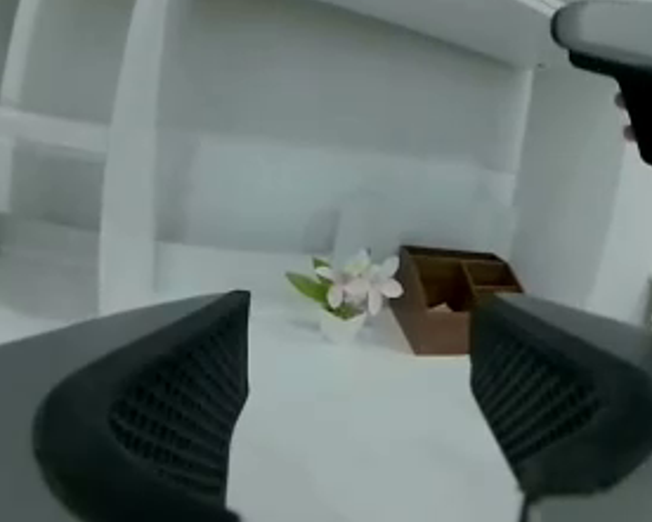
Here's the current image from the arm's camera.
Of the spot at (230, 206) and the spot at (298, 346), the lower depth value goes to the spot at (298, 346).
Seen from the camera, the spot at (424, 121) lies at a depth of 61.3 cm.
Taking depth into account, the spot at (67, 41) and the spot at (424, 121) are 64.4 cm apart.
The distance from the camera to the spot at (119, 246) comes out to 32.2 cm.
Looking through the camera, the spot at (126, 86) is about 25.1 cm away.
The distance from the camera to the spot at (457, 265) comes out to 60.6 cm.
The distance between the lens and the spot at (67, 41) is 43.3 cm.
